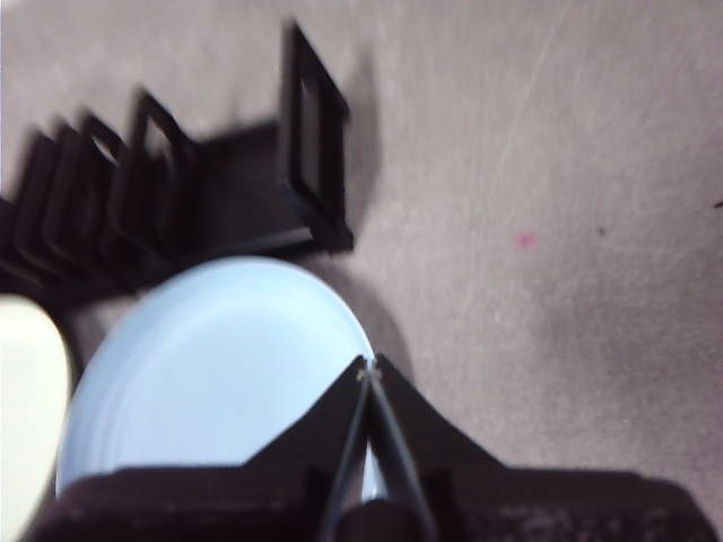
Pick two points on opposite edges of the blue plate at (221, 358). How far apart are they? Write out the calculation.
True size ≈ 19.3 cm
Edge pixels: (58, 491), (318, 280)
Size in pixels = √((318 − 58)² + (491 − 280)²) = 335 px
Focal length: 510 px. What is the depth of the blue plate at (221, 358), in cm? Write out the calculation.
Distance = focal length × true size / size in pixels = 510 × 19.3 / 335 = 29.4 cm
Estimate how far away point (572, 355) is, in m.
0.246
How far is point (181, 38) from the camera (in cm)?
48.3
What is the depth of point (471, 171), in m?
0.306
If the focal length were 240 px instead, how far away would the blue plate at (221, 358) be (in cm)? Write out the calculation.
Distance = focal length × true size / size in pixels = 240 × 19.3 / 335 = 13.8 cm
